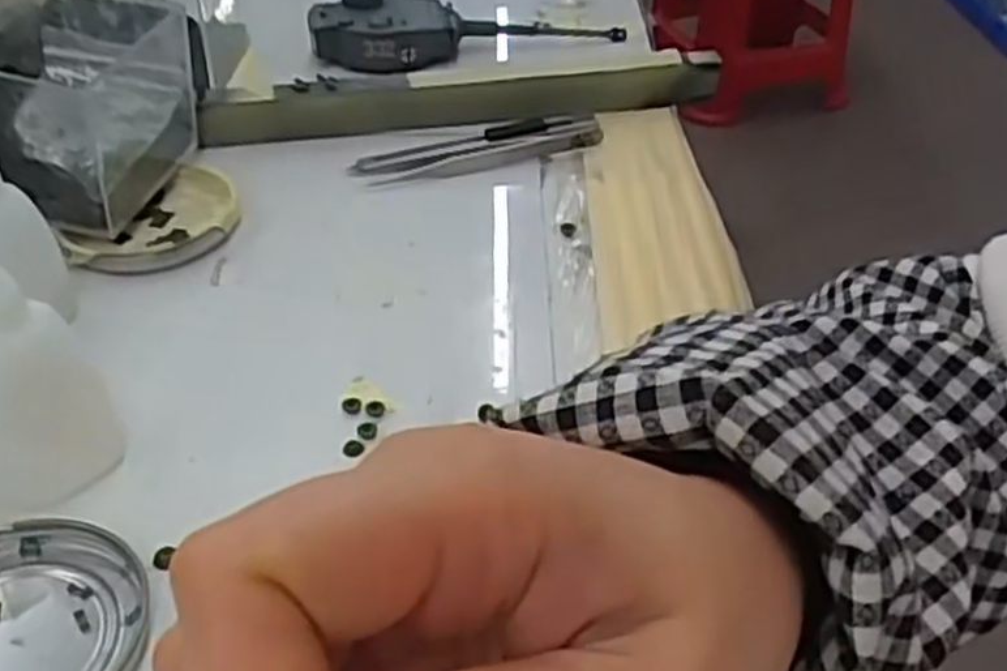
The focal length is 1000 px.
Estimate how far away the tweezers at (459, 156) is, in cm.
50.5
